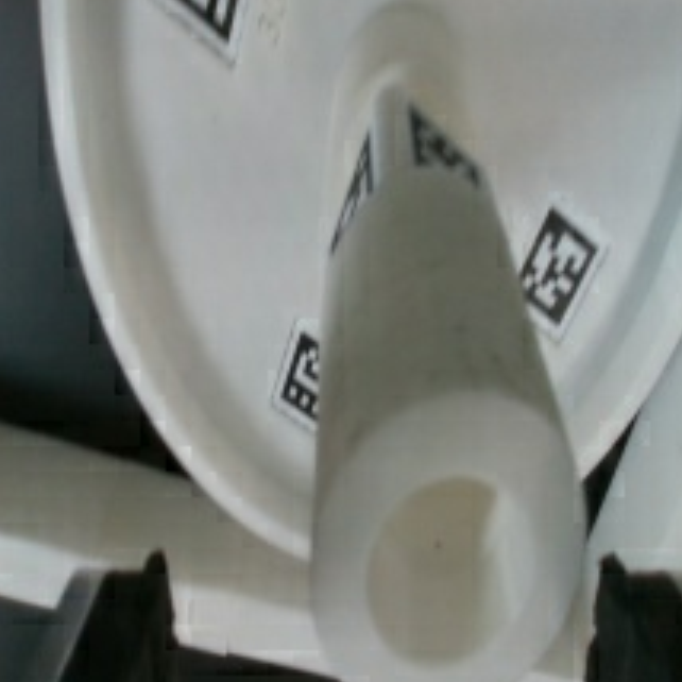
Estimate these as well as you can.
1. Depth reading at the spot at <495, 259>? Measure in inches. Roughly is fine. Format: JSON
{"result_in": 4}
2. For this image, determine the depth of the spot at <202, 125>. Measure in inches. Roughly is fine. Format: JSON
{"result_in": 6}
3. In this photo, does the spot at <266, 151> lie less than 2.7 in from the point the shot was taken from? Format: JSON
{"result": false}
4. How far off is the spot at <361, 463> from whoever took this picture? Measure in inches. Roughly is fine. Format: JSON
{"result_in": 3}
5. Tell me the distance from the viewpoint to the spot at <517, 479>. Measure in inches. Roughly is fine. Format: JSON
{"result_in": 3}
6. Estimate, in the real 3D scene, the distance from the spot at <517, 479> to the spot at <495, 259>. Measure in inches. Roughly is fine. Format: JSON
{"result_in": 1}
